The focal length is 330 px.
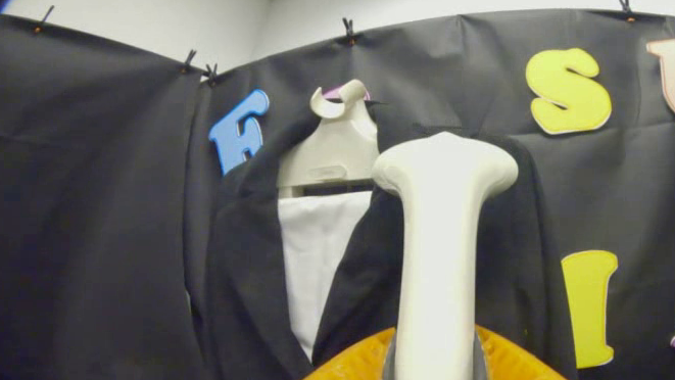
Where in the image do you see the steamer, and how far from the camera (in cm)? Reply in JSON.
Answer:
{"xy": [439, 274], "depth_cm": 12.1}

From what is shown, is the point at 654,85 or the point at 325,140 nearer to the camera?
the point at 325,140

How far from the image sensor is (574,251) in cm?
50.8

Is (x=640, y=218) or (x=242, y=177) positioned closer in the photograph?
(x=242, y=177)

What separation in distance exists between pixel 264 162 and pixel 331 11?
1.580 m

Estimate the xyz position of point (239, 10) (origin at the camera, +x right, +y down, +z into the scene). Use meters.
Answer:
(-0.774, -1.335, 1.822)

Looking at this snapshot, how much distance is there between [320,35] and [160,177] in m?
1.126

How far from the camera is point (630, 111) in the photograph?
0.478 m

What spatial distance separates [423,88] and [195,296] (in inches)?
36.87

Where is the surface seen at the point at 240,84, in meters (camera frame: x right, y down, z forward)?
(-0.371, -0.419, 1.087)

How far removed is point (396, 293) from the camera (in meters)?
0.261

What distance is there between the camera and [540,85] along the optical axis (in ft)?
1.954

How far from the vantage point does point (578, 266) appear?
0.497 meters

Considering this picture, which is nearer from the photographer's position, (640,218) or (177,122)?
(640,218)

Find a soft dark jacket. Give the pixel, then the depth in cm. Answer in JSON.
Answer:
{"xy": [254, 286], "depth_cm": 32.1}

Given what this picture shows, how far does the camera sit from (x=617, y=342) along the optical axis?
419mm

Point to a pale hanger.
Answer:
(336, 142)

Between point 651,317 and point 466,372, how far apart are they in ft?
2.264

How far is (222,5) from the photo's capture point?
1699mm

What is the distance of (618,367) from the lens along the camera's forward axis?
40.2 cm
